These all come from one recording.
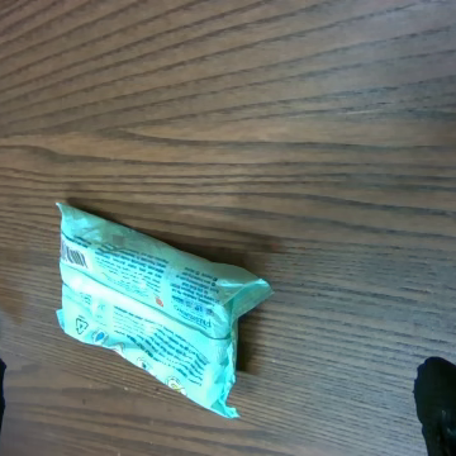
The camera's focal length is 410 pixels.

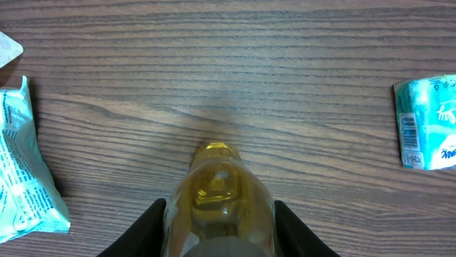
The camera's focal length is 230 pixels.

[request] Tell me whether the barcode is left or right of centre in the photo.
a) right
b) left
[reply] a) right
